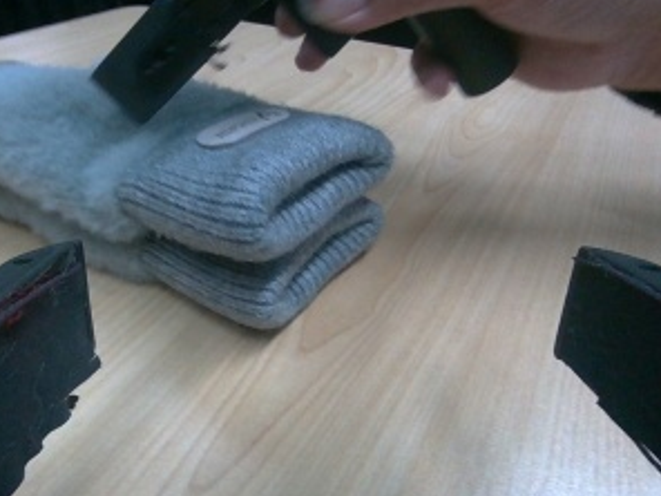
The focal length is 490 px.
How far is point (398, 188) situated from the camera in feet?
0.87

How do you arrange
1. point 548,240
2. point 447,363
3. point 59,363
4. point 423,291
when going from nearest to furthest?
1. point 59,363
2. point 447,363
3. point 423,291
4. point 548,240

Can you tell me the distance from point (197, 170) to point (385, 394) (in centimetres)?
9.8

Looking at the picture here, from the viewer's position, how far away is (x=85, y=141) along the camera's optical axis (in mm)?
186

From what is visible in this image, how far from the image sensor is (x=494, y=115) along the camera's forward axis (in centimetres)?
35.6

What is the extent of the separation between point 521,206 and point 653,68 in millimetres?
91

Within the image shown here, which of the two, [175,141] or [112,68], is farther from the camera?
[175,141]

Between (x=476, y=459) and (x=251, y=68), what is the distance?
14.35 inches

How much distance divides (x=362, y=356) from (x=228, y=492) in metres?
0.06

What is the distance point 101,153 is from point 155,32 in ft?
0.19

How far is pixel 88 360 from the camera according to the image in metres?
0.09

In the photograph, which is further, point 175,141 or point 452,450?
point 175,141

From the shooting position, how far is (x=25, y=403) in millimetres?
67

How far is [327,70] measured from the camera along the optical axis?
0.42 meters

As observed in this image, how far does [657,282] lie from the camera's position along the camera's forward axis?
0.08m

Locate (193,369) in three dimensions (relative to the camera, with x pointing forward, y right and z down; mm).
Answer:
(163, -47, 42)

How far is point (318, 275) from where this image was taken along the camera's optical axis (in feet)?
0.62

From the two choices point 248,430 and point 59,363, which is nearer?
point 59,363

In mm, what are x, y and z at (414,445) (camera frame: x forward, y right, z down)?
(148, 24, 59)

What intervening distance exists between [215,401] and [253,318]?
0.03 metres

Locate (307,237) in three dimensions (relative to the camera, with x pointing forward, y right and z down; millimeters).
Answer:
(177, -9, -4)

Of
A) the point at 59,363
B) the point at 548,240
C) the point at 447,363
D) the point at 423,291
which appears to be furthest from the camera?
the point at 548,240

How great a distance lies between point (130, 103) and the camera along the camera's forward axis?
16.2 centimetres
